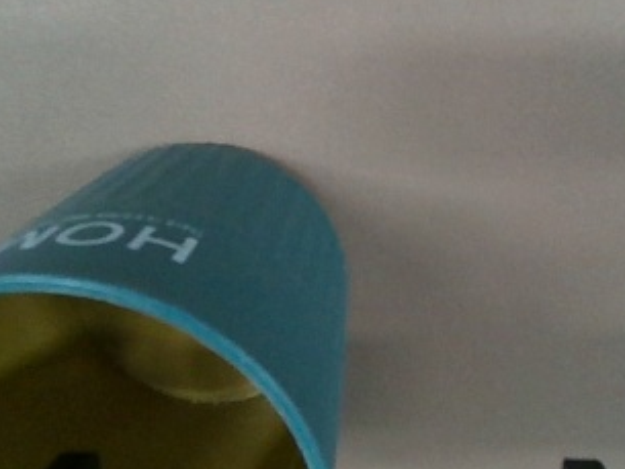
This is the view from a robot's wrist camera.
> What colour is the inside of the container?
The inside is a dark olive yellow.
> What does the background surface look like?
It is a plain, smooth, pale greyish surface.
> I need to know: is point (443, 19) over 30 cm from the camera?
No.
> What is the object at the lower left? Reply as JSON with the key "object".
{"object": "cup-like cylindrical container"}
